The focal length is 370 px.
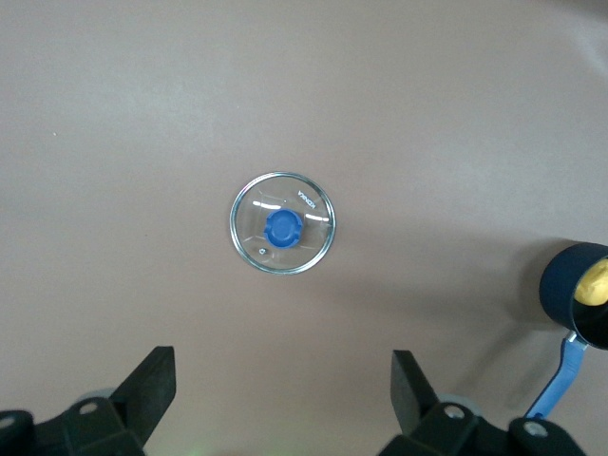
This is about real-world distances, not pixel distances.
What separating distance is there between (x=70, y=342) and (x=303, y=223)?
0.447 meters

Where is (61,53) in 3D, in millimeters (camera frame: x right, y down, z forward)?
(-369, -268, 549)

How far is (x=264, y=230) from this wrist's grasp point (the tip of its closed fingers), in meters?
0.407

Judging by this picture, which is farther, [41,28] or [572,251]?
[572,251]

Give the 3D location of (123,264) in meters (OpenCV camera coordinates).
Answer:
(-0.303, 0.054, 0.608)

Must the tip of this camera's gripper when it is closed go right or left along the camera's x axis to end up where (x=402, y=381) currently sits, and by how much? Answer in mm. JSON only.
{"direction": "right", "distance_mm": 45}

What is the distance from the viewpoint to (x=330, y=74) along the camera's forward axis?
1.896ft

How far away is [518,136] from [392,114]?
0.218m

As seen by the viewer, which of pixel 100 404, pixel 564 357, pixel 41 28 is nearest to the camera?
pixel 100 404

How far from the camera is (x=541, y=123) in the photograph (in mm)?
611

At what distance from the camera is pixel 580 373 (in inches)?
27.25

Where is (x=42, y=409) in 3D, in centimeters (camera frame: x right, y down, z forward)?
(-46.6, 31.3, 64.3)

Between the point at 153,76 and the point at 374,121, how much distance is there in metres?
0.352

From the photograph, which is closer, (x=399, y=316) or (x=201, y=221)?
(x=201, y=221)

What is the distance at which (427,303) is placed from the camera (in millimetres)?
652

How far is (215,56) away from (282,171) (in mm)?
203

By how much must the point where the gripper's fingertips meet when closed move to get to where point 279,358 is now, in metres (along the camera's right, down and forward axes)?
(-0.038, 0.162, 0.488)

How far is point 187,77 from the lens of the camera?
1.855ft

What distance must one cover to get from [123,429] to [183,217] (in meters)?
0.539

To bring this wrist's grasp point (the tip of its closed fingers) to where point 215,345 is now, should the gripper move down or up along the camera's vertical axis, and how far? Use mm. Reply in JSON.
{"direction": "down", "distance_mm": 135}

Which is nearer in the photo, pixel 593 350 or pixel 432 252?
pixel 432 252

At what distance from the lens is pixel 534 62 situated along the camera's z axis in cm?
59.4

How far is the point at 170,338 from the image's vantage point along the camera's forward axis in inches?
24.96

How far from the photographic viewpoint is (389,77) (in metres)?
0.584

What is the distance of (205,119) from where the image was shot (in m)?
0.577

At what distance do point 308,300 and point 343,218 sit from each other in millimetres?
155

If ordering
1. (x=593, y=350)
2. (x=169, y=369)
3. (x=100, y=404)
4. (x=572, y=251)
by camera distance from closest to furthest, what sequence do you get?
(x=100, y=404) → (x=169, y=369) → (x=572, y=251) → (x=593, y=350)
